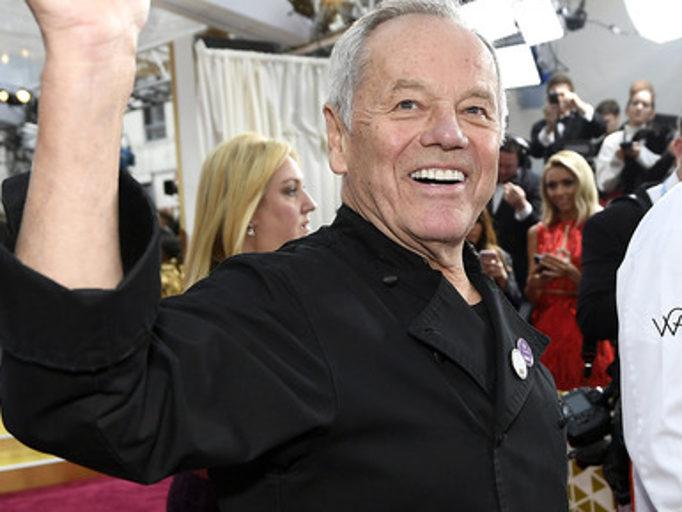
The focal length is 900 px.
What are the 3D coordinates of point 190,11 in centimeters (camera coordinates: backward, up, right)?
(-789, 212, -129)

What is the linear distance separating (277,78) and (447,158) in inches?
285

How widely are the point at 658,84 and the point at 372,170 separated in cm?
1320

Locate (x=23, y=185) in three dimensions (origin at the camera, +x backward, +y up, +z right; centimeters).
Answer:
(-74, 6, -25)

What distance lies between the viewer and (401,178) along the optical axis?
1.08 m

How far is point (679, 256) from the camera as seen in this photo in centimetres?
139

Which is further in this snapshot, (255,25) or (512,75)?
(255,25)

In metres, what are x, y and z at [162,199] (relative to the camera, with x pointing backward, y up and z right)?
(-17.58, 1.09, -3.38)

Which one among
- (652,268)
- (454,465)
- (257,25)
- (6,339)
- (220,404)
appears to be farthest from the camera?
(257,25)

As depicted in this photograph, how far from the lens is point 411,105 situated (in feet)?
3.55

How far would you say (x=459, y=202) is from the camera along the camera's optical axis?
1099 mm

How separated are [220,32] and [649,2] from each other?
435 cm

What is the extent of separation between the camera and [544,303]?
13.8 ft

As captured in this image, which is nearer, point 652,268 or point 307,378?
point 307,378

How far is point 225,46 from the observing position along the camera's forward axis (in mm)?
7892

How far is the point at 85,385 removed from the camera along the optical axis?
0.68 m

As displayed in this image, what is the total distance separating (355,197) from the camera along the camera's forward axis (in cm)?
113

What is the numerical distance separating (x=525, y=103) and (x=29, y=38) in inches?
257

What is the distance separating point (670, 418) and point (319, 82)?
7.47 m

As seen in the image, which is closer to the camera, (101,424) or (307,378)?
(101,424)

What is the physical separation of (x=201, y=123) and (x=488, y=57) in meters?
6.65

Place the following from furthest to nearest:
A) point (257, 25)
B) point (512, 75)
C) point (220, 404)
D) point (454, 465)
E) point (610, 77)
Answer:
1. point (610, 77)
2. point (257, 25)
3. point (512, 75)
4. point (454, 465)
5. point (220, 404)

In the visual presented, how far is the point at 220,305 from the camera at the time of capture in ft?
2.80
